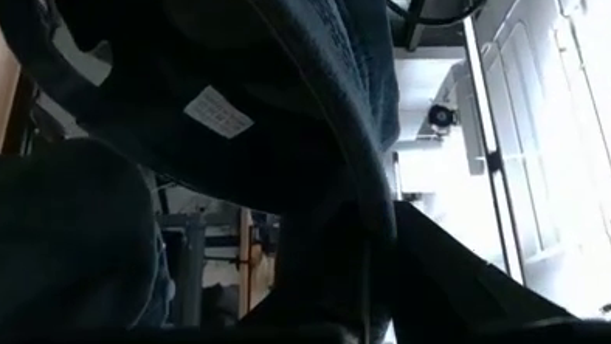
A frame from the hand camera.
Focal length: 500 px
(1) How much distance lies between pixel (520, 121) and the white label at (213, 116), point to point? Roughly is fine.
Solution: Approx. 4.44 m.
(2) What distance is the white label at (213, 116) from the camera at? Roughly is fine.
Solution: Approx. 0.14 m.
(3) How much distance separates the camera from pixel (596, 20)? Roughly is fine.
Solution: Approx. 3.23 m.
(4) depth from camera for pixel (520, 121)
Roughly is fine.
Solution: Approx. 4.15 m.
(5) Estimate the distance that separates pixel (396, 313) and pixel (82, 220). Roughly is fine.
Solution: Approx. 0.29 m.
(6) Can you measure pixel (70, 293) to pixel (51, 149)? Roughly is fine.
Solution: Approx. 0.10 m.
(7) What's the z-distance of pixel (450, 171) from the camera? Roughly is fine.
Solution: Approx. 4.20 m.
